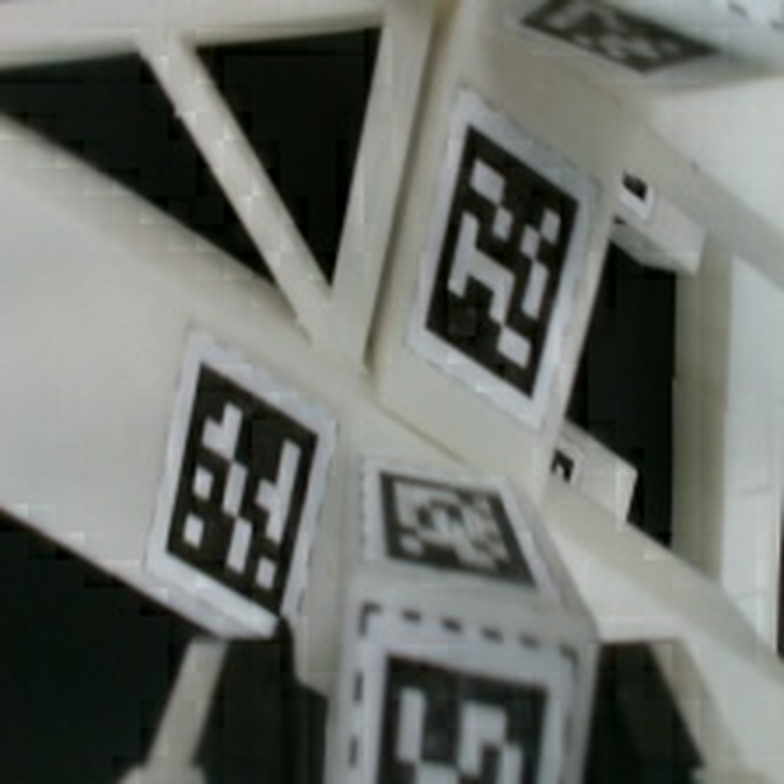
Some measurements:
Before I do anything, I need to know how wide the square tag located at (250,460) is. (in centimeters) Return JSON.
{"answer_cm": 2.6}
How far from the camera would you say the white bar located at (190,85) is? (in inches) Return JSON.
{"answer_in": 3.5}
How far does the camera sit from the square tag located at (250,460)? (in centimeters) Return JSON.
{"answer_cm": 9.3}
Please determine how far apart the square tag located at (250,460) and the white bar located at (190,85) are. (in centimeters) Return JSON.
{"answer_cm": 3.6}
